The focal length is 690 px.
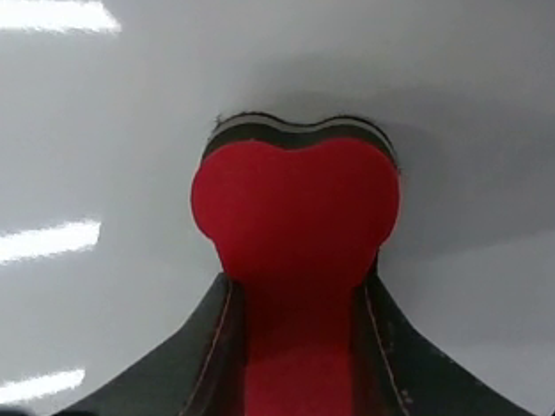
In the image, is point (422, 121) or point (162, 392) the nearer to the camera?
point (162, 392)

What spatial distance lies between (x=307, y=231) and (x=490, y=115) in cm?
5.2

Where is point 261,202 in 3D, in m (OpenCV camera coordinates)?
(-0.003, -0.001, 0.130)

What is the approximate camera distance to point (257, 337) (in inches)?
5.41

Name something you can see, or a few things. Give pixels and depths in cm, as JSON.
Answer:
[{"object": "red bone-shaped eraser", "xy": [297, 211], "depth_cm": 13.1}]

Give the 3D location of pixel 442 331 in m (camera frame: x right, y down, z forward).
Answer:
(0.043, 0.032, 0.177)

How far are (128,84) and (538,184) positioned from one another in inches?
3.74

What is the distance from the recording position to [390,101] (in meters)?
0.15

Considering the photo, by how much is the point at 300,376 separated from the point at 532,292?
0.07 metres

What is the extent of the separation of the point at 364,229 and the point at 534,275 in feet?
0.20

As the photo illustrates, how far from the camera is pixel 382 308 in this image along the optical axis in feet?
0.39

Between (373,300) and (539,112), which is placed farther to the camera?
(539,112)

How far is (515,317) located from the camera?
0.569 feet

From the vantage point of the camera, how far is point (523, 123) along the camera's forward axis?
151mm

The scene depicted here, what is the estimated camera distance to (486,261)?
0.546ft

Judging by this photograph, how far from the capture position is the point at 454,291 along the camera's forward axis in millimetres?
171

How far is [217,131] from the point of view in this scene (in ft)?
0.46
